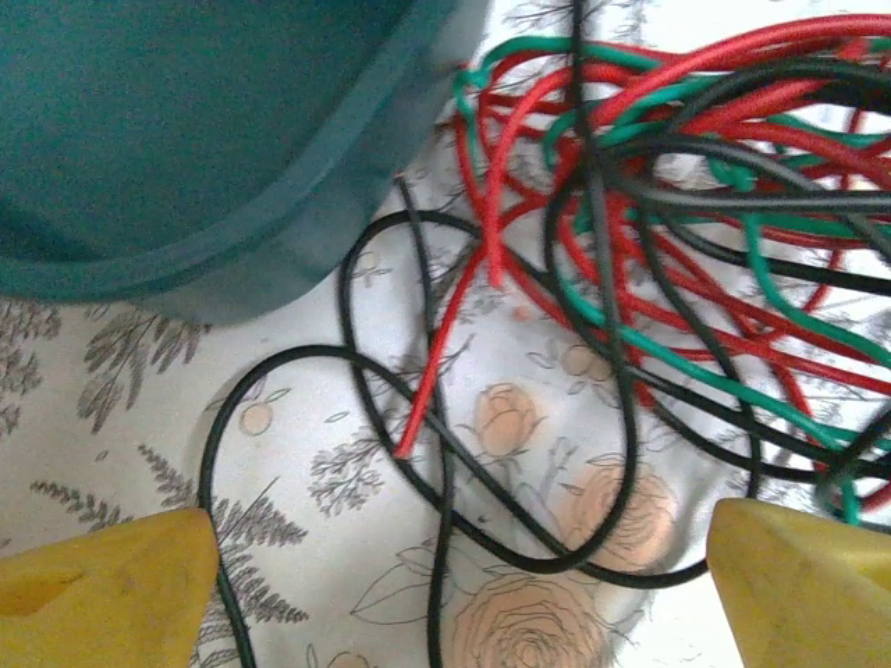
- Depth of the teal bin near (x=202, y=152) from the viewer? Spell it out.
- six inches
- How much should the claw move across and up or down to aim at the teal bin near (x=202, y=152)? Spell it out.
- left: three inches, up: two inches
